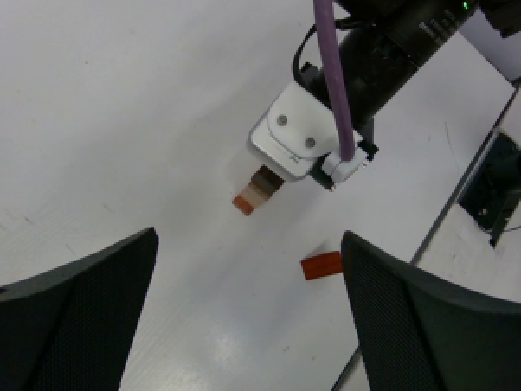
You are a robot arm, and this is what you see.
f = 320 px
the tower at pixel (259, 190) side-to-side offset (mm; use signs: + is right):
+4
